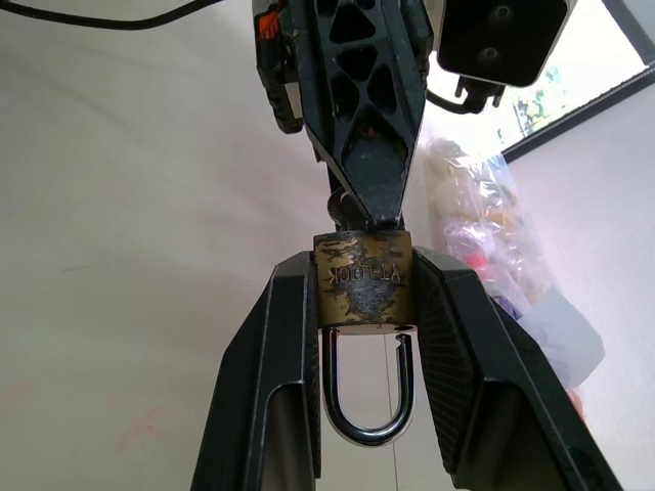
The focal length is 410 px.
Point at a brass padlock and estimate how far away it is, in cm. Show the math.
Pixel: (364, 278)
Opposite edges: (363, 231), (363, 324)
Apparent size = 324 - 231 = 93 px
Physical size ≈ 2.2 cm
Distance = focal length × physical size / apparent size = 410 × 2.2 / 93 = 9.7 cm
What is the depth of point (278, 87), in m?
0.12
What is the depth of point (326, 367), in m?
0.09
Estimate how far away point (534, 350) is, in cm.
6.2
